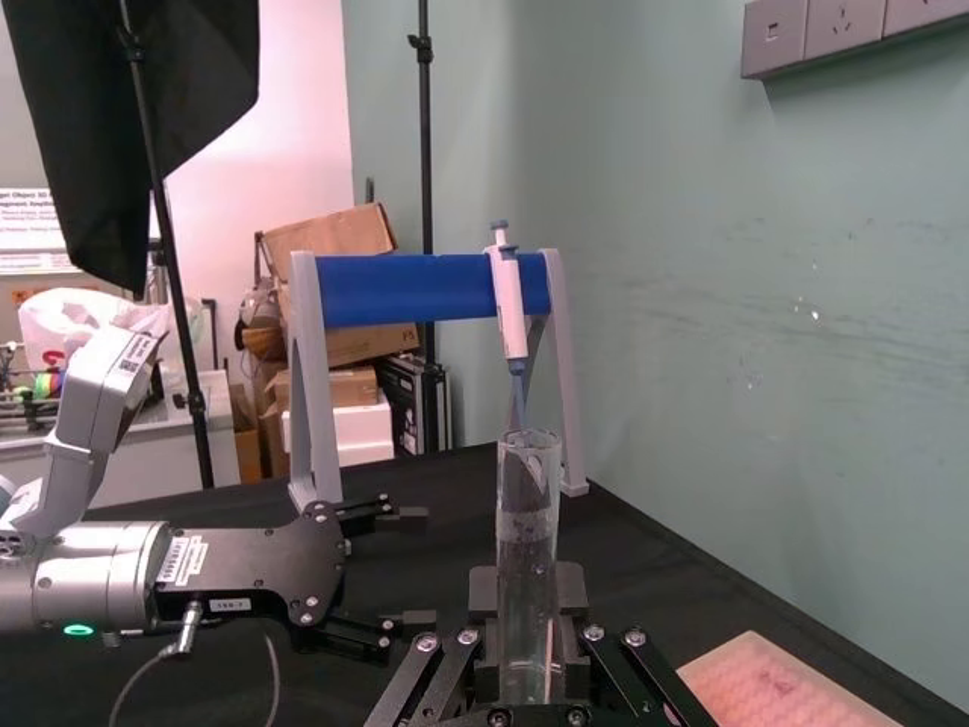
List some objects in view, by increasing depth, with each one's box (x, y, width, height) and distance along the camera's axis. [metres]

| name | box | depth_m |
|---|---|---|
| pink silicone pad | [678, 632, 223, 95] | 0.331 |
| white pipette | [484, 220, 44, 209] | 0.624 |
| black light stand | [409, 0, 30, 442] | 1.014 |
| black softbox light | [3, 0, 256, 294] | 1.056 |
| white plastic bag | [18, 288, 155, 82] | 1.206 |
| black box | [375, 354, 78, 103] | 1.689 |
| cardboard box | [265, 368, 26, 45] | 1.723 |
| white foam box | [282, 391, 112, 75] | 1.736 |
| cardboard box | [262, 203, 157, 165] | 1.758 |
| cardboard box | [330, 367, 49, 40] | 1.765 |
| cardboard box | [259, 403, 32, 74] | 1.897 |
| cardboard box | [229, 385, 34, 98] | 2.054 |
| cardboard box | [248, 357, 40, 60] | 2.081 |

